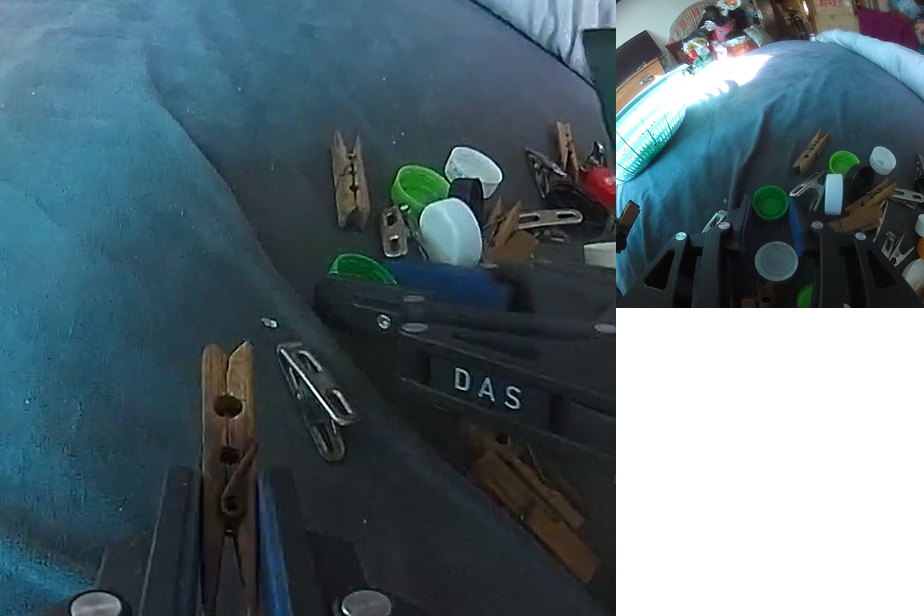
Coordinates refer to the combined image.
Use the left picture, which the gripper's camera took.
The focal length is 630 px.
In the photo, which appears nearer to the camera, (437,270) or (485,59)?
(437,270)

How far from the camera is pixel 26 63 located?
30.0cm

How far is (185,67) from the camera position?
1.069 ft

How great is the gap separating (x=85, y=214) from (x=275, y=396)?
0.341ft

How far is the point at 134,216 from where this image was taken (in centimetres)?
23.7

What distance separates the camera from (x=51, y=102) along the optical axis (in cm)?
27.8

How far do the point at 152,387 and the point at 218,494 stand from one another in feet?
0.278

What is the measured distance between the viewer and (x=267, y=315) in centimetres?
22.3

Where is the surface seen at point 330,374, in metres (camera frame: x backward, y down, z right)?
(-0.214, 0.022, 0.007)

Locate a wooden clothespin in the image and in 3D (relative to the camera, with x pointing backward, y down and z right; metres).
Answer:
[228,428], at (-0.124, 0.024, -0.016)

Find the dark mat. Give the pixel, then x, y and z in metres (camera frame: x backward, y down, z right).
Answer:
(419, 479), at (-0.198, 0.055, 0.037)

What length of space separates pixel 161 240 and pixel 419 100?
0.210 m

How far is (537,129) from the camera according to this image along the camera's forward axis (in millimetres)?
391

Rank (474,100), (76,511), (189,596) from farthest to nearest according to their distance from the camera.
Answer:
(474,100) → (76,511) → (189,596)

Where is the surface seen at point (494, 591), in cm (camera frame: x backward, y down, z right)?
(-18.0, 8.9, 6.2)

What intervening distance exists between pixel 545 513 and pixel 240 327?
0.125 metres

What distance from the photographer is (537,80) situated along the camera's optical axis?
0.446 m

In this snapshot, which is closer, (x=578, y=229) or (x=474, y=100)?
(x=578, y=229)

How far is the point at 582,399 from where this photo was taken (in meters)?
0.134
